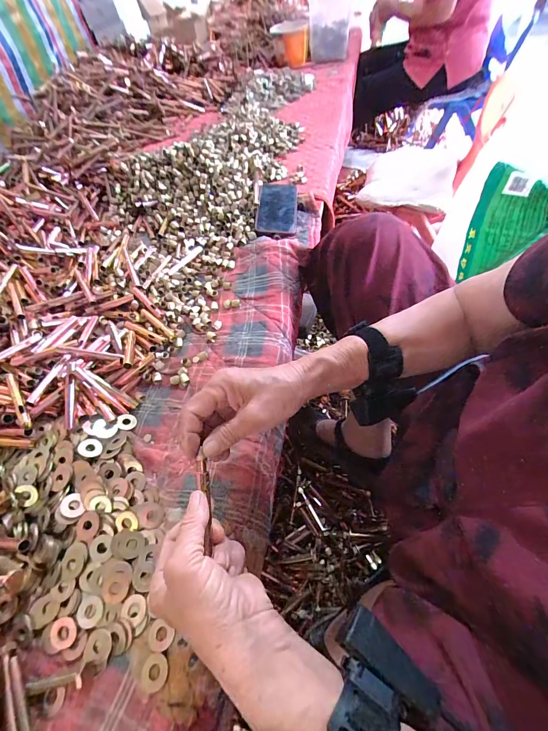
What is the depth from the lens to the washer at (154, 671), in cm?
27.7
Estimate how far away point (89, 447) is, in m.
0.383
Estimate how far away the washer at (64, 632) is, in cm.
30.3
